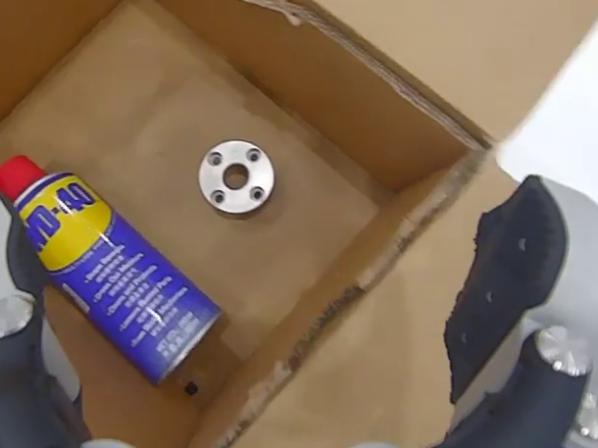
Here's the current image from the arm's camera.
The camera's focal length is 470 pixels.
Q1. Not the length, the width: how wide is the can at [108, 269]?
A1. 0.062 m.

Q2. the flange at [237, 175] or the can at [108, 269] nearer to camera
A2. The can.

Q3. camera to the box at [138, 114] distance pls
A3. 0.397 m.

